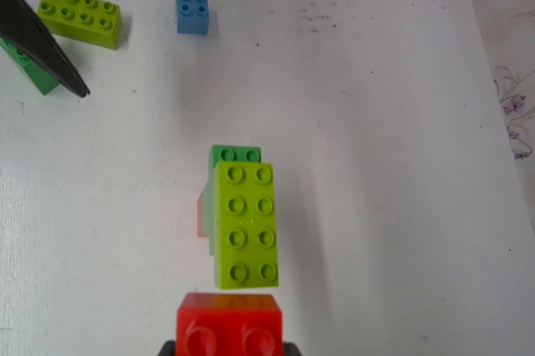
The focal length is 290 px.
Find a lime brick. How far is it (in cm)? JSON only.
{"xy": [244, 231], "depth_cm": 15.4}
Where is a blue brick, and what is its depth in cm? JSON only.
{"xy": [191, 5], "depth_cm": 28.2}
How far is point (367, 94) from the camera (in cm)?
33.4
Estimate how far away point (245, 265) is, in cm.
15.1
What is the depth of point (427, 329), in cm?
29.5
